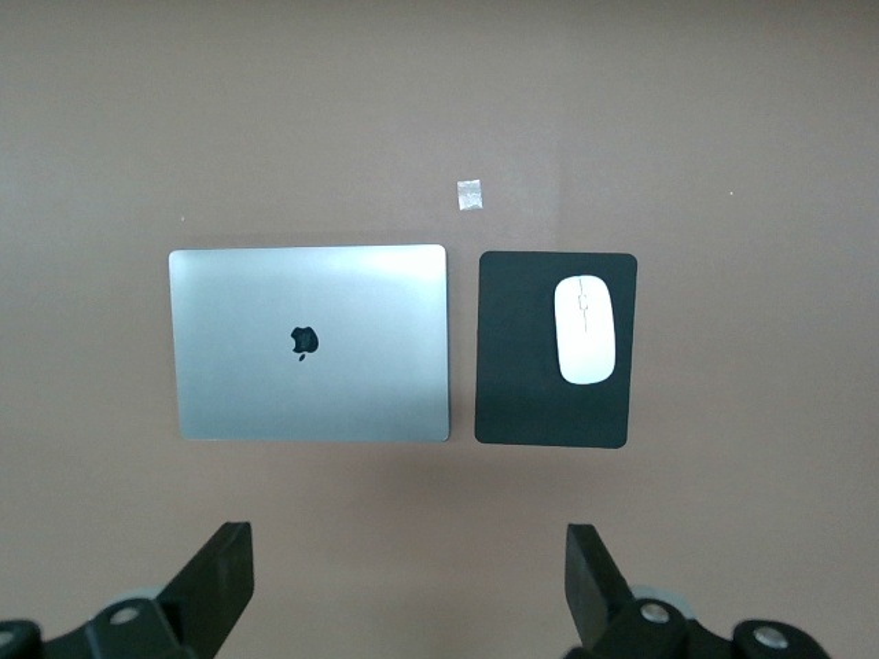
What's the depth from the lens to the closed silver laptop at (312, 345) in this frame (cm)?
Estimated at 57.5 centimeters.
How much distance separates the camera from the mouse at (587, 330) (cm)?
53.7 centimeters.
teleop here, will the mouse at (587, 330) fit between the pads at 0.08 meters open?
Yep.
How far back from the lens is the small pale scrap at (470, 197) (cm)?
55.3 centimeters.
